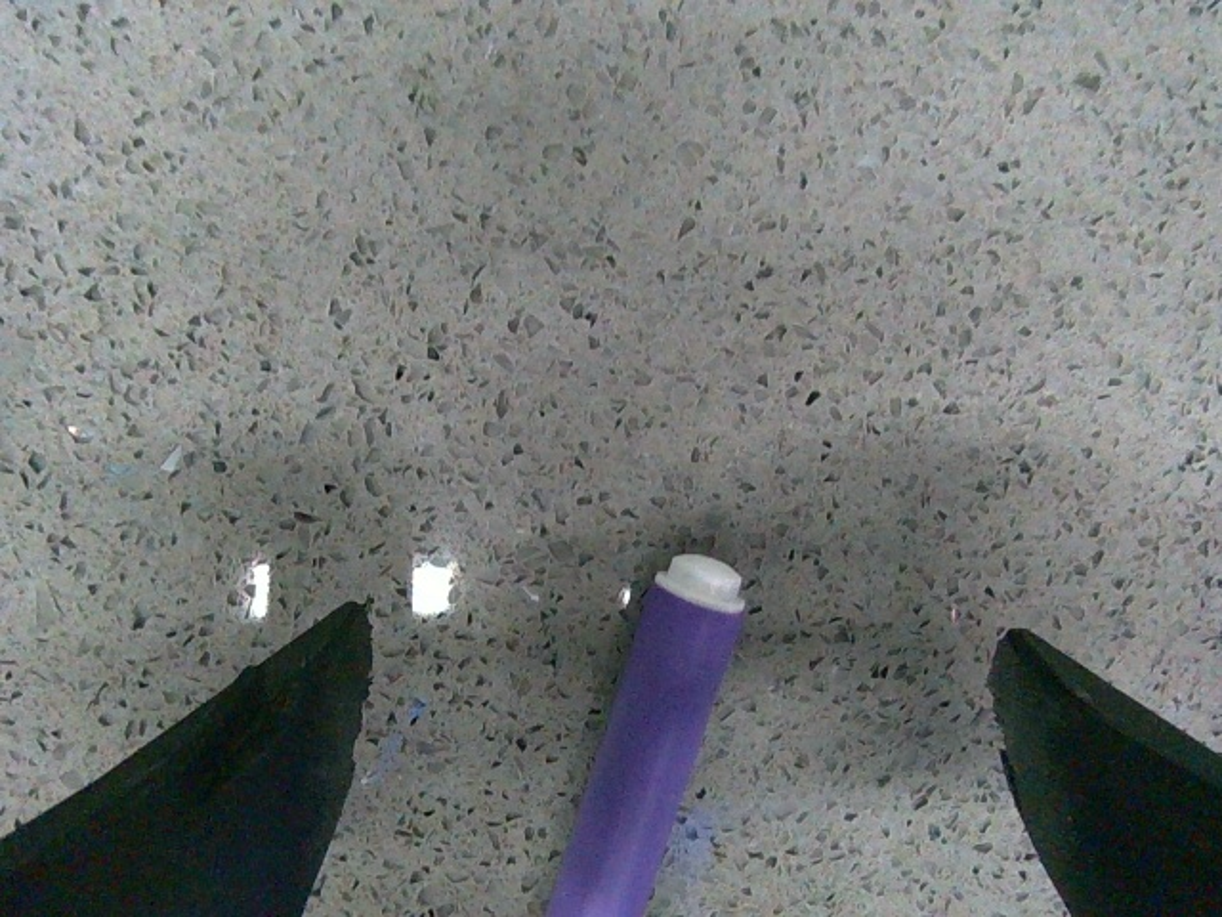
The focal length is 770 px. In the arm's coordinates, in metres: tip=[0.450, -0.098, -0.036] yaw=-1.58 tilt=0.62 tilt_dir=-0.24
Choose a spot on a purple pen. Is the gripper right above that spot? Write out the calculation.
Purple pen: at (690, 625)
Spot straight below the gripper: (649, 616)
Gap right in the image ≈ 0.006 m
Gap up in the image ≈ -0.001 m
Image right, in the arm's axes = (cos(yaw), sin(yaw)) = (cos(-1.58), sin(-1.58)) = (-0.009, -1.000)
Image up, in the arm's axes = (-sin(yaw), cos(yaw)) = (1.000, -0.009)
Move = gap right × image right + gap up × image up = 0.006 × (-0.009, -1.000) + (-0.001) × (1.000, -0.009) = (-0.001, -0.006) m
Goal = tip + move = (0.450, -0.098) + (-0.001, -0.006) = (0.449, -0.104) m
Length of the move = √((-0.001)² + (-0.006)²) = 0.006 m
Lined up (within 0.02 m)? 0.006 < 0.02, so yes
